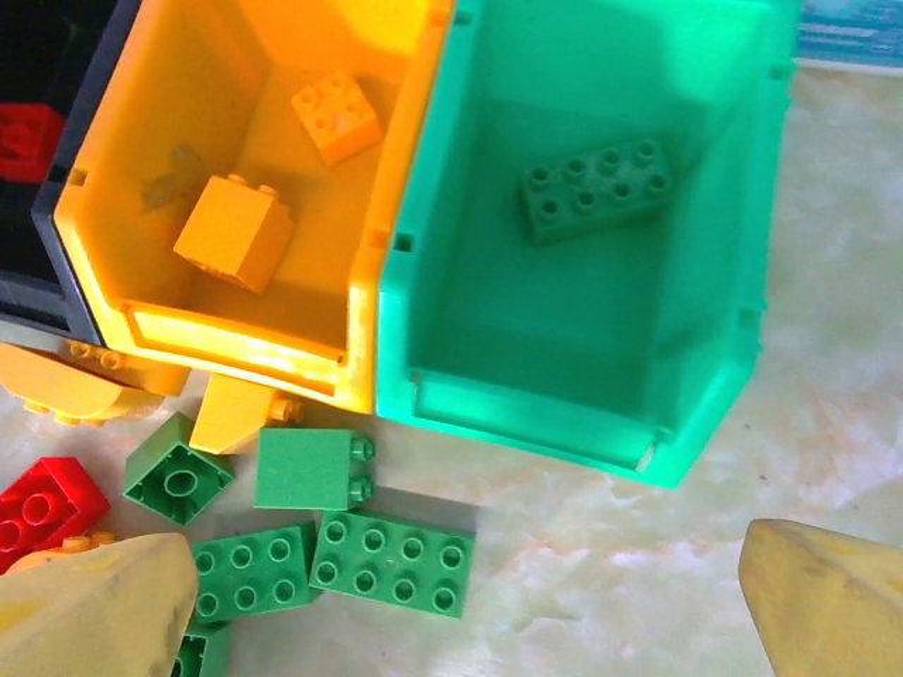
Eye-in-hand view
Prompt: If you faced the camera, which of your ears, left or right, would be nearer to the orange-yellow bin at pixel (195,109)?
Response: right

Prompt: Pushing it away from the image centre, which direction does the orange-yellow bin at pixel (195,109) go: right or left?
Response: left

